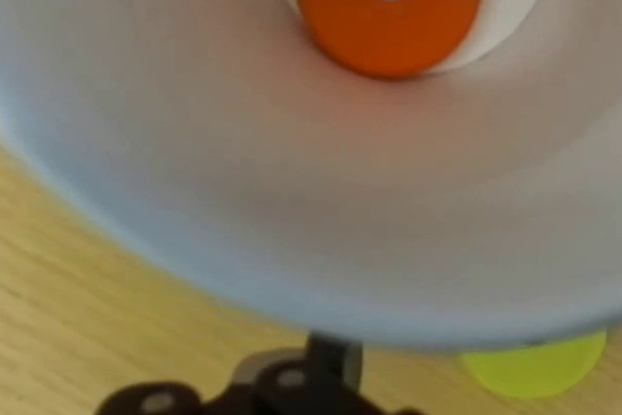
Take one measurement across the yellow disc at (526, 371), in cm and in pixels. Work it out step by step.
True size: about 2.8 cm
Edges: (477, 380), (597, 360)
Size in pixels = sqrt((597 - 477)^2 + (380 - 360)^2) = 122 px
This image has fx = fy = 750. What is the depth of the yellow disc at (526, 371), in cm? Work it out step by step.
Distance from the camera = focal length * true size / size in pixels = 750 * 2.8 / 122 = 17.2 cm
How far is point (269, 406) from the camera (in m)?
0.108
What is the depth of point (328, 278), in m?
0.067
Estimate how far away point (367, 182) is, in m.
0.091
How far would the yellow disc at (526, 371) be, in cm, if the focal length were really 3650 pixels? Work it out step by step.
Distance from the camera = focal length * true size / size in pixels = 3650 * 2.8 / 122 = 83.8 cm
